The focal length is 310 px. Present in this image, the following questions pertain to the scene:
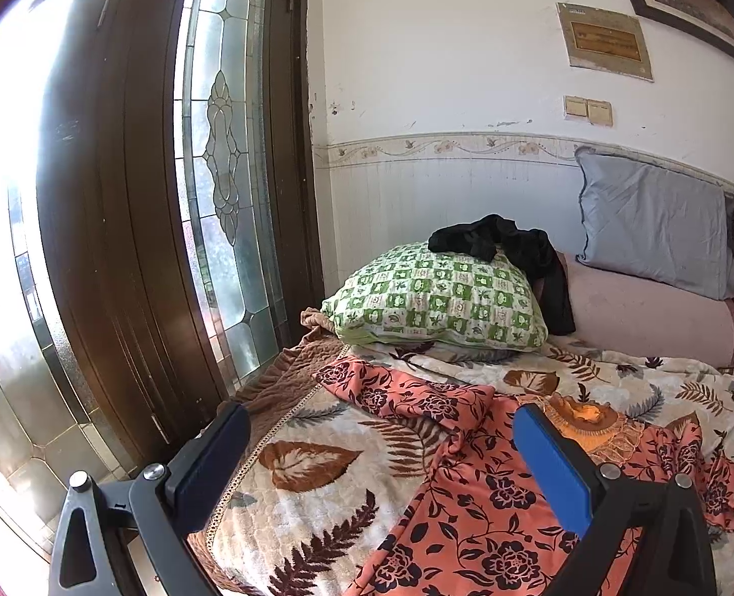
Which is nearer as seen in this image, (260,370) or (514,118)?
(514,118)

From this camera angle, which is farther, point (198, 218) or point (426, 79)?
point (426, 79)

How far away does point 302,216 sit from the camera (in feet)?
3.902

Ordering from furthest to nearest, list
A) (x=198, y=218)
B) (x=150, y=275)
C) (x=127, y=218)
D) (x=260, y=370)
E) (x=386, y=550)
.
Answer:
(x=260, y=370)
(x=198, y=218)
(x=150, y=275)
(x=127, y=218)
(x=386, y=550)

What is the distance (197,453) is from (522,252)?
82.2cm

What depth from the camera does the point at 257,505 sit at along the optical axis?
0.350 m

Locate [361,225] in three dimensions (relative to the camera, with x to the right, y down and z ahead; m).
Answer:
(-0.024, -0.300, 1.260)

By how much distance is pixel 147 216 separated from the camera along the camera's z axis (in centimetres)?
63.7

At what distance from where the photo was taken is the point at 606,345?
619 millimetres

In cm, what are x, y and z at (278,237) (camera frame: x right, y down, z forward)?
(-32.9, -22.5, 110.3)

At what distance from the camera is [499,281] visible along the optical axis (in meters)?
0.671

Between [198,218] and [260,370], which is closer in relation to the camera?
[198,218]

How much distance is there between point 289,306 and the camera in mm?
1201

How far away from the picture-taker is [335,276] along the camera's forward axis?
142.6 cm

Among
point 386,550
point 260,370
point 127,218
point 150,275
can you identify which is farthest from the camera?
point 260,370

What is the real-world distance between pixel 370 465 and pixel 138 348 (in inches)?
26.19

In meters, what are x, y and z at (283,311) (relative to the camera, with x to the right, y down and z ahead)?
(-0.326, 0.050, 1.177)

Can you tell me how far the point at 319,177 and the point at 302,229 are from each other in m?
0.229

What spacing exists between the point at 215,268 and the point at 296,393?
52.6cm

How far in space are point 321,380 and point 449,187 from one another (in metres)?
0.786

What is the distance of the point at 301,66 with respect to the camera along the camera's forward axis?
96.5 cm

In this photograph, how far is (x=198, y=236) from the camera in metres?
0.808

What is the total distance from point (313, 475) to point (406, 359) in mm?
350
